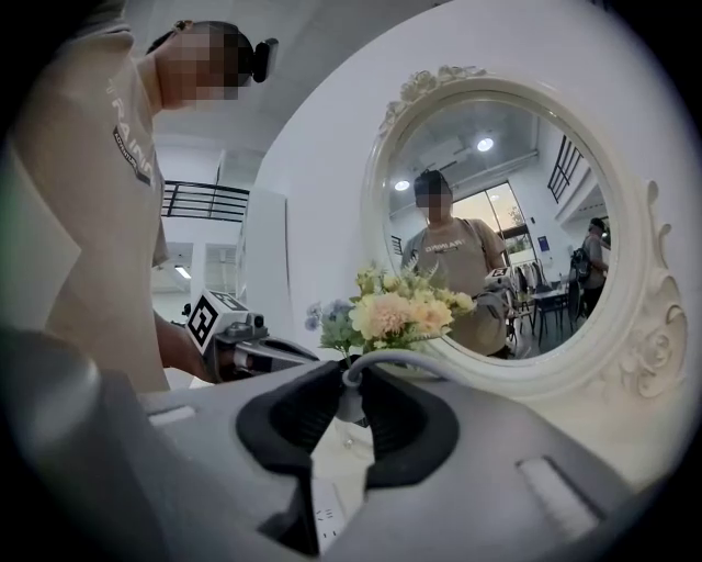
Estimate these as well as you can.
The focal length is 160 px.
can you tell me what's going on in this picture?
a gripper with black jaws is holding a plug with a cord above a white power strip, with flowers, an ornate mirror and a person in a tan t-shirt nearby.
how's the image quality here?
it's a bit soft with fisheye distortion and dark corners, but most things are still easy to make out.
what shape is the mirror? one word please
oval
how far is point (x=208, y=314) from point (x=425, y=316) in real life
A rough figure will do.
27 cm
Looking at this photo, would you say the white plug at pixel (x=347, y=404) is nearer to the camera than point (x=372, y=163)? Answer yes or no.
yes
How far does the white plug at pixel (x=347, y=404) sit from point (x=405, y=130)? A rough figure will do.
55 cm
